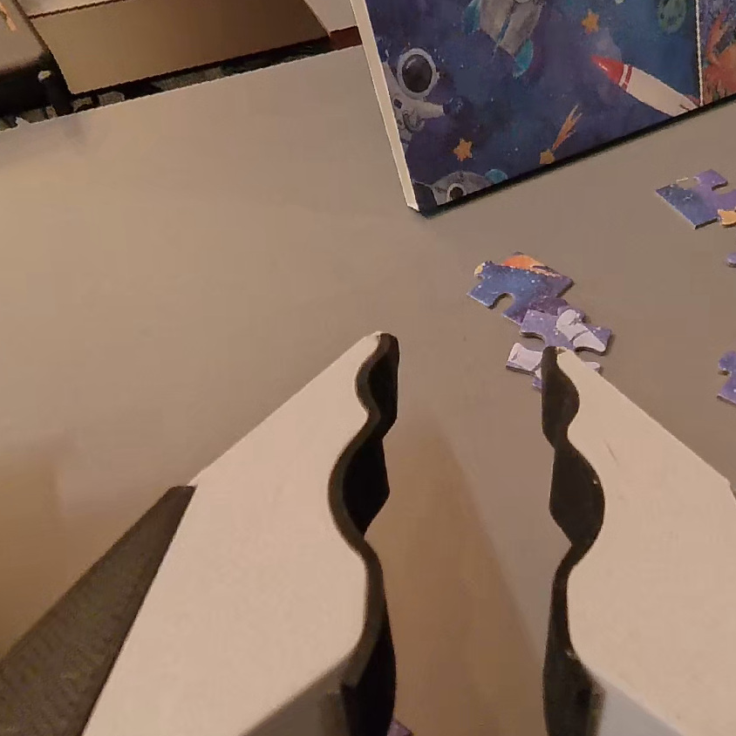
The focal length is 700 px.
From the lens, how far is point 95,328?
280mm

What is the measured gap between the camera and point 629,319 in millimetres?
245

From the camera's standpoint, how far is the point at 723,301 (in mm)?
245

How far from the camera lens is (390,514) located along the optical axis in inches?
8.23

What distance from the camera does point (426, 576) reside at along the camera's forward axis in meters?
0.194

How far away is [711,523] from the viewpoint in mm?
82

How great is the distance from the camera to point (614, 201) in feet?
0.947

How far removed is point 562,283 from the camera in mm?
260
